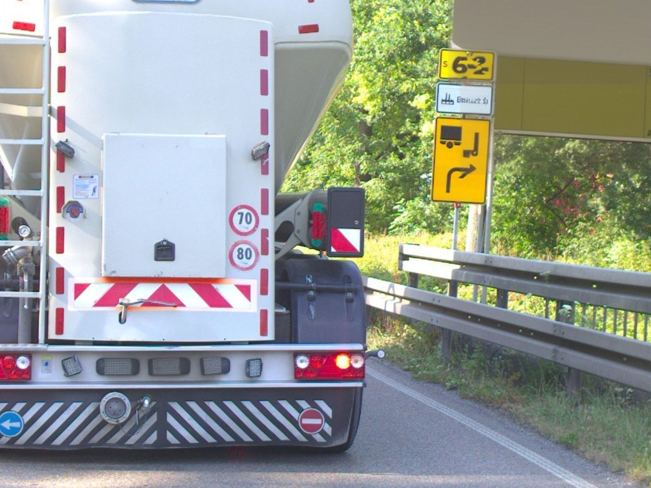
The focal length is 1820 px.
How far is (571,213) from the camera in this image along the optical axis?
36.1m

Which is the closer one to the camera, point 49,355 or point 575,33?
point 49,355

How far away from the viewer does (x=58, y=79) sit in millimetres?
10889

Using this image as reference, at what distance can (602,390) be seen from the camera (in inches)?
535

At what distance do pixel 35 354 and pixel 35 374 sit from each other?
0.12 metres

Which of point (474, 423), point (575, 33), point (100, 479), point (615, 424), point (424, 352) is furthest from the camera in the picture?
point (575, 33)

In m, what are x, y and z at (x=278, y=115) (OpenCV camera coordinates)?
(-0.28, -0.77, 10.98)

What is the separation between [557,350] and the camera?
45.9 feet

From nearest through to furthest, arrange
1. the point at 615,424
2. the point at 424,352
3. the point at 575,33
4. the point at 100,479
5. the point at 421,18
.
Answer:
the point at 100,479 < the point at 615,424 < the point at 424,352 < the point at 575,33 < the point at 421,18

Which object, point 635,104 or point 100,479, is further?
point 635,104

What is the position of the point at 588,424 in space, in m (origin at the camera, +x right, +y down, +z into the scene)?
(1.81, 1.23, 12.60)

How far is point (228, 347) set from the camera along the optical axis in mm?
12770

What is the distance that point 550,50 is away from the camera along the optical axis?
21.5 m

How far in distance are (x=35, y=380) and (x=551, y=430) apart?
155 inches

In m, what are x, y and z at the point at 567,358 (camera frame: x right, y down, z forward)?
(1.80, 0.85, 13.66)

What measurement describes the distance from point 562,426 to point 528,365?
3141mm

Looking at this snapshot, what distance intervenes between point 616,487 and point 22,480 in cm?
339

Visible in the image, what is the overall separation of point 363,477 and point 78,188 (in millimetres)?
2399

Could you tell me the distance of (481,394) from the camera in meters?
15.0

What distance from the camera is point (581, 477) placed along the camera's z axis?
35.4 ft

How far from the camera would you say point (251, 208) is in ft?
35.8

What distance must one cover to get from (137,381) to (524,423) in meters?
3.63

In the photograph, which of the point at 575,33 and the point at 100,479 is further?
the point at 575,33
